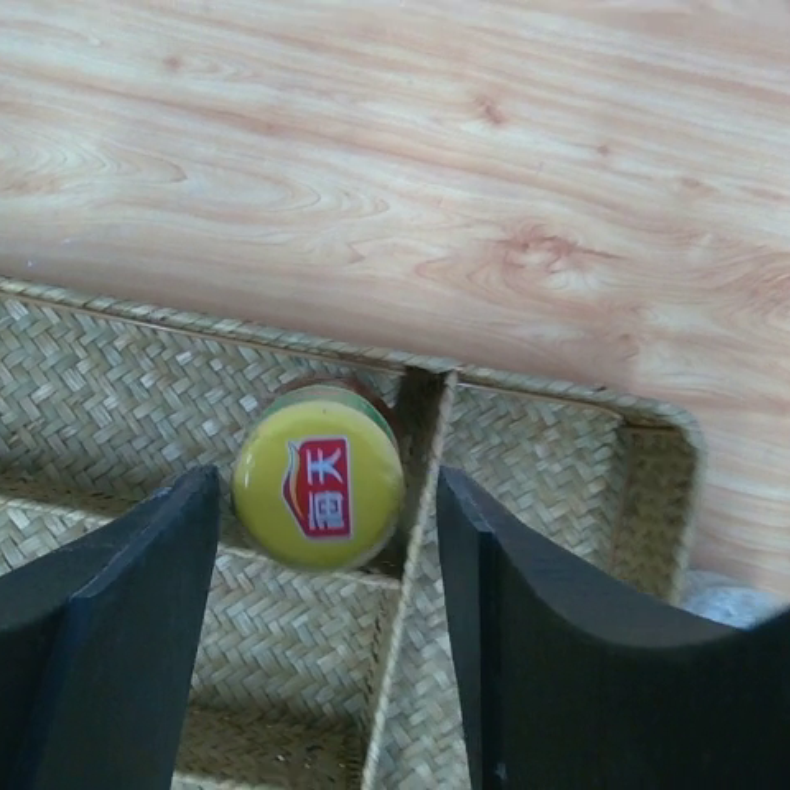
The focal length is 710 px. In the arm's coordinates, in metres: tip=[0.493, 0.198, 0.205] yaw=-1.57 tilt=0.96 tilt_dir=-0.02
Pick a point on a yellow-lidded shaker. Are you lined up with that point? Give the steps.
Yellow-lidded shaker: at (318, 469)
Where the gripper would land if it went straight down: (325, 483)
Offset right in the image ≈ -0.001 m
Offset up in the image ≈ 0.004 m
Image right, in the arm's axes = (cos(yaw), sin(yaw)) = (cos(-1.57), sin(-1.57)) = (0.001, -1.000)
Image up, in the arm's axes = (-sin(yaw), cos(yaw)) = (1.000, 0.001)
Move = offset right * image right + offset up * image up = -0.001 * (0.001, -1.000) + 0.004 * (1.000, 0.001) = (0.004, 0.001) m
Target = tip + move = (0.493, 0.198) + (0.004, 0.001) = (0.497, 0.199) m
Distance to move = sqrt(0.004^2 + 0.001^2) = 0.004 m
Lined up (within 0.02 m)? 0.004 < 0.02, so yes
